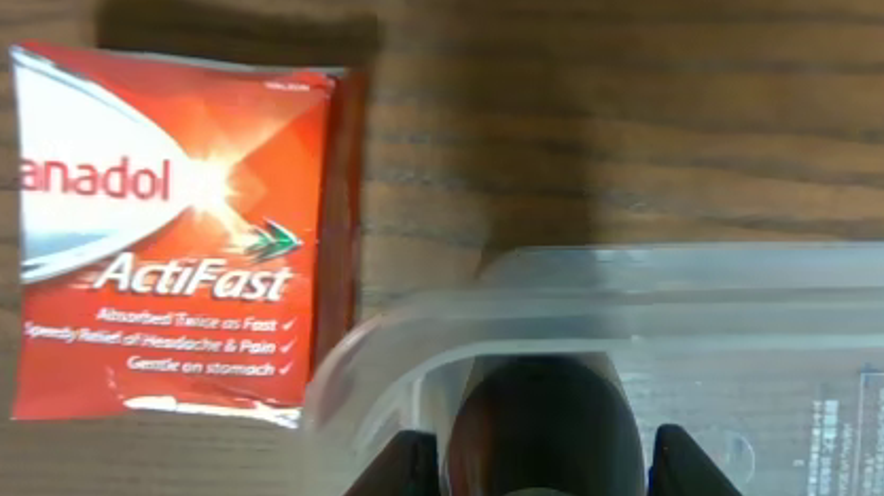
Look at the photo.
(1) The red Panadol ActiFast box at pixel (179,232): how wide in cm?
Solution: That'd be about 6.3 centimeters.
